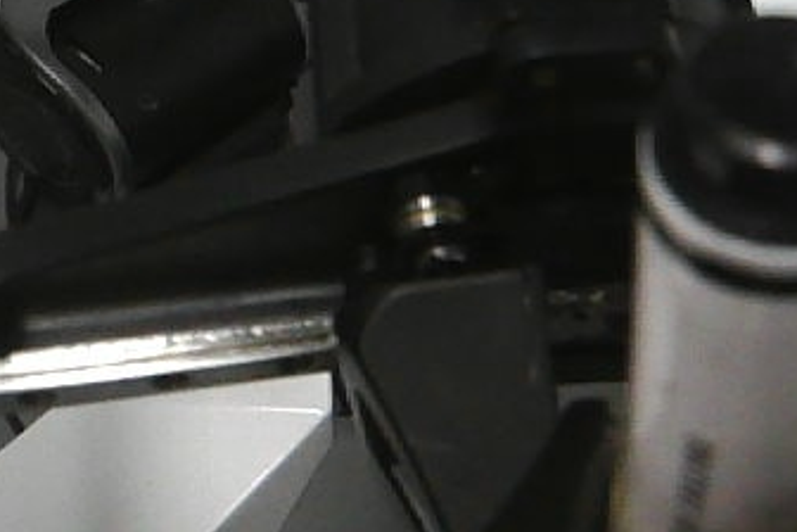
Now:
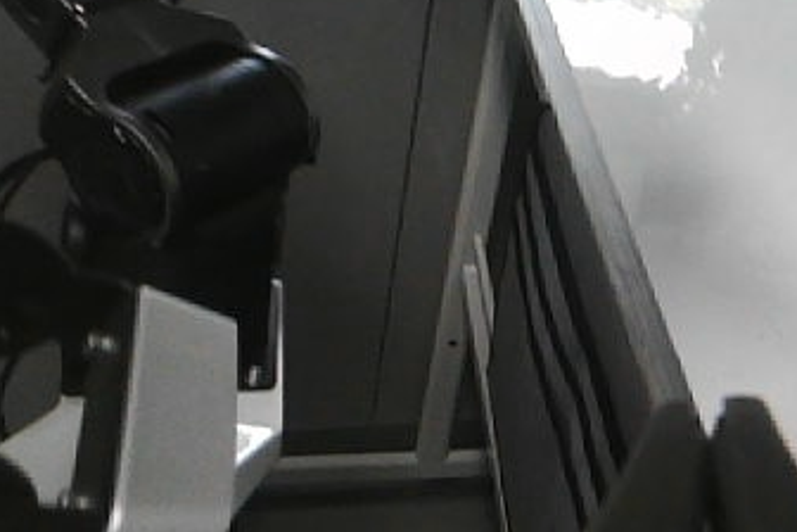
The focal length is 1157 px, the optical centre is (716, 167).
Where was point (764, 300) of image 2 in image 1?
out of view
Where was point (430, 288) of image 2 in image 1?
hidden
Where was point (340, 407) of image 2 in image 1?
hidden
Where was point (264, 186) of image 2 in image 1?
[269, 112]
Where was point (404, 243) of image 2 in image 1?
hidden
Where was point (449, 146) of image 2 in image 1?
out of view
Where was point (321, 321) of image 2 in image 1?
hidden
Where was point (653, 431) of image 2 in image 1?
on the gripper
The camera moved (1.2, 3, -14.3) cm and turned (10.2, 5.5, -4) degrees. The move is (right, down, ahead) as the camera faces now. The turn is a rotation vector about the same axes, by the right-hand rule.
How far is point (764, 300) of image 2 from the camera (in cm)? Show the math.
In image 1: out of view, so can't triangulate
Depth by eye ≈ 50.0 cm
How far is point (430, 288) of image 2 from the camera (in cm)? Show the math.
In image 1: hidden, so can't triangulate
Depth by eye ≈ 127.6 cm
